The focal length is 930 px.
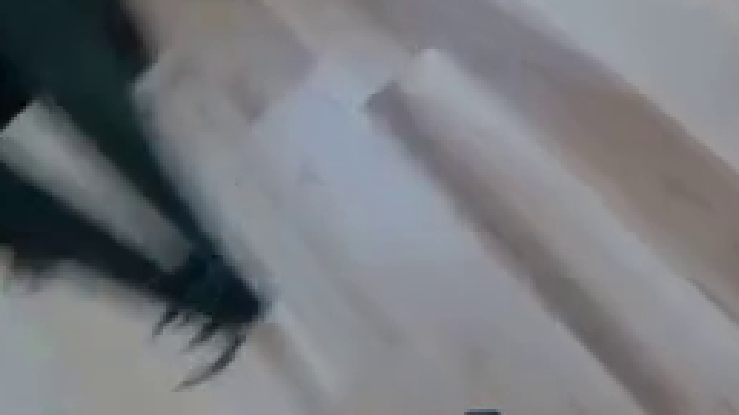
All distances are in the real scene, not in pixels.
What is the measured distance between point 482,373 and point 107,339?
7.46 inches

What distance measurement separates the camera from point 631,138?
36.6cm

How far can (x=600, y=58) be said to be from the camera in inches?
15.49

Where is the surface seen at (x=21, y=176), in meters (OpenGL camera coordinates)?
(-0.060, 0.005, -0.183)

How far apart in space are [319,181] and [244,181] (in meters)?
0.042

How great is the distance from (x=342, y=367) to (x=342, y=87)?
14.5 cm

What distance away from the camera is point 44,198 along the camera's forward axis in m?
0.182

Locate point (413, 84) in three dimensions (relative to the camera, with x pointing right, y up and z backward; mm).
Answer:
(22, 56, -438)

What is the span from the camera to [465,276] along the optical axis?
0.372 m

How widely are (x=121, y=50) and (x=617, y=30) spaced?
24.3 centimetres

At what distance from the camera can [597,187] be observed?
362mm

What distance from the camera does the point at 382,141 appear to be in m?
0.430

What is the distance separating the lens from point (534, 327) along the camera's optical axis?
0.346 metres

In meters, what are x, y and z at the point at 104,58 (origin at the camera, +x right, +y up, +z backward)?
(-0.047, 0.027, -0.189)

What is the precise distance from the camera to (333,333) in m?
0.391

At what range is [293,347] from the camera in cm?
39.7
